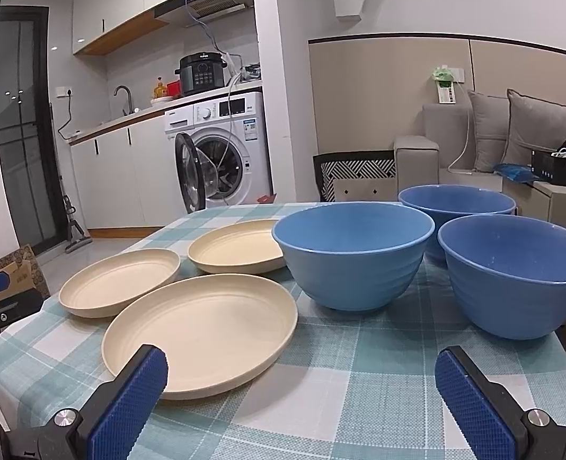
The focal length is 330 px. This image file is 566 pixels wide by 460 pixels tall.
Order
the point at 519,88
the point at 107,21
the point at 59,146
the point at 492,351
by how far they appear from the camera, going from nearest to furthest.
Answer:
the point at 492,351 → the point at 519,88 → the point at 107,21 → the point at 59,146

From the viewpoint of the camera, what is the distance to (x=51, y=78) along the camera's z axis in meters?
1.892

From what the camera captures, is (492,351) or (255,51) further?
(255,51)

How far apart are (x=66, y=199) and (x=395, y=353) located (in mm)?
2673

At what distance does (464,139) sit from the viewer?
61.45 inches

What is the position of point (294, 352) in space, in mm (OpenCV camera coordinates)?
(9, 107, 271)

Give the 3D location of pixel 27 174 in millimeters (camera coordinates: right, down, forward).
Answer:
(-1933, -469, 1879)

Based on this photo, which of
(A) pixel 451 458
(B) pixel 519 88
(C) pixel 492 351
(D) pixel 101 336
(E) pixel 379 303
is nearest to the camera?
(A) pixel 451 458

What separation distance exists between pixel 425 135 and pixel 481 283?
71.78 inches

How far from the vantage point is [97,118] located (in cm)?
241.0

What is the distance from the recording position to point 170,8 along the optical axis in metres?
1.709

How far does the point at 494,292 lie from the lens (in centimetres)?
20.0

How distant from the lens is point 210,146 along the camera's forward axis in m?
1.681

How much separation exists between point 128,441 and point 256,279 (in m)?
0.290

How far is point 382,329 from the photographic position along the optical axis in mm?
288

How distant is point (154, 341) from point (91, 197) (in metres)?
2.460

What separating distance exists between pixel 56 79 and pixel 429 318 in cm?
289.7

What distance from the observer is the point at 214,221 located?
2.361 feet

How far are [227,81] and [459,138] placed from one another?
1401 millimetres

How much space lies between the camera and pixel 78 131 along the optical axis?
2235 mm

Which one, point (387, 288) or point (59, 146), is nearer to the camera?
point (387, 288)

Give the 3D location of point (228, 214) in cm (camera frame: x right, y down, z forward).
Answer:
(-12.7, -3.6, 75.2)
